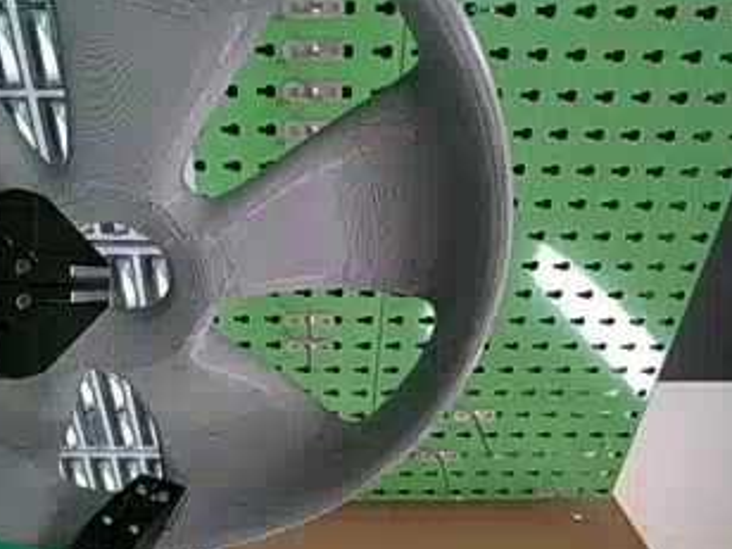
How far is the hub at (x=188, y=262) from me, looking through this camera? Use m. Roughly 0.174 m.
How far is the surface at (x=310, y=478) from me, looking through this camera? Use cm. The camera is 24.0 cm from the surface at (x=310, y=478).
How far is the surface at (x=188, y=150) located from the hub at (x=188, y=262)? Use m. Looks like 0.038 m.
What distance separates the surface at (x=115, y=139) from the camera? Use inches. About 6.3 in.
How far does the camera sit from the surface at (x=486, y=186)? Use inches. I'd estimate 7.3 in.
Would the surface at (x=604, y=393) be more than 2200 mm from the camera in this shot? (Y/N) N.
